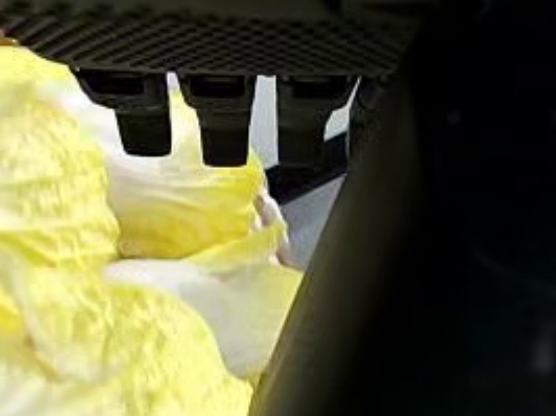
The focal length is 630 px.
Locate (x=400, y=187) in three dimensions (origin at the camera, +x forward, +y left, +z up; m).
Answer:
(0.055, -0.011, 0.002)

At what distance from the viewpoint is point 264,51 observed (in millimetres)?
83

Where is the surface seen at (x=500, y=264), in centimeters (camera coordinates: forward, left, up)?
(5.1, -1.8, -0.5)

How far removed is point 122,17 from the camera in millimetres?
76

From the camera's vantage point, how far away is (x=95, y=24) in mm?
78

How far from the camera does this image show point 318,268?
0.215 feet

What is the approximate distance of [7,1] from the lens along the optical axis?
73mm

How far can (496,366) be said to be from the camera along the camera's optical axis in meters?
0.053

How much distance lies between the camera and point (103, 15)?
75mm

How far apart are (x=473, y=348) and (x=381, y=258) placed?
1.1 centimetres

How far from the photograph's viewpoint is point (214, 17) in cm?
7.3

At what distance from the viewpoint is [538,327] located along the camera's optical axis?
5.2 centimetres

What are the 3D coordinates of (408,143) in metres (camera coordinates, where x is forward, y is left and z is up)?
(0.056, -0.012, 0.006)
